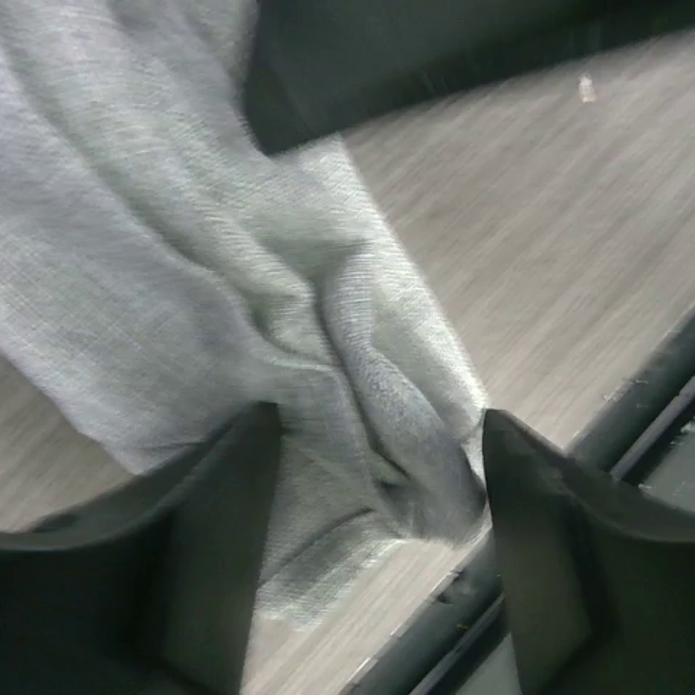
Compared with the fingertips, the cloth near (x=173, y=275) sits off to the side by 5 cm to the left.
